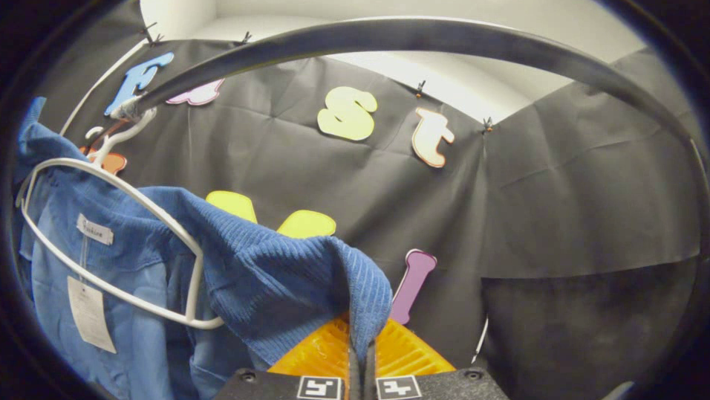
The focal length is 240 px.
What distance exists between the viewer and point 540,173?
639 millimetres

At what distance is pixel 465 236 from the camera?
79.0 centimetres

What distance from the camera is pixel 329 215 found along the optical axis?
24.61 inches

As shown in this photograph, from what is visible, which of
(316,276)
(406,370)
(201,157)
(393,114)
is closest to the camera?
(406,370)

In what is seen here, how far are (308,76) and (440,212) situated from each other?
718mm

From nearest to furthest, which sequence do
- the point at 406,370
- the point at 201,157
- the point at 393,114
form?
the point at 406,370 → the point at 201,157 → the point at 393,114

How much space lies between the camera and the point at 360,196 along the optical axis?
2.212ft

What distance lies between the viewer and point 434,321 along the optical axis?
2.109 ft

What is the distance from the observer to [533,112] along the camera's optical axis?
734 millimetres

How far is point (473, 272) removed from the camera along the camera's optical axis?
755mm

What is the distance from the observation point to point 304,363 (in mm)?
73

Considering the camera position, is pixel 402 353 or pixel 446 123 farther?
pixel 446 123

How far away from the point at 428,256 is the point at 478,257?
250 mm

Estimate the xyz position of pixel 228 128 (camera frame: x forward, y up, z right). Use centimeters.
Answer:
(58.6, 23.8, -36.0)

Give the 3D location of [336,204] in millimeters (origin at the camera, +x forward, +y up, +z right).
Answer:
(644, -12, -49)

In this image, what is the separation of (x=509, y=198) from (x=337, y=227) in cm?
64.6

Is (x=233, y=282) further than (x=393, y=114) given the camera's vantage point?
No

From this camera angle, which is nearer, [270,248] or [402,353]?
[402,353]

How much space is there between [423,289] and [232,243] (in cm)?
66.3

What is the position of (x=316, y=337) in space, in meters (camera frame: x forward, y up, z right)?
(0.096, -0.075, -0.020)

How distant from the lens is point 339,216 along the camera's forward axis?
63.6 cm

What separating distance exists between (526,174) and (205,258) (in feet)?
3.070

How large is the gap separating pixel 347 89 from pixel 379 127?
0.680ft
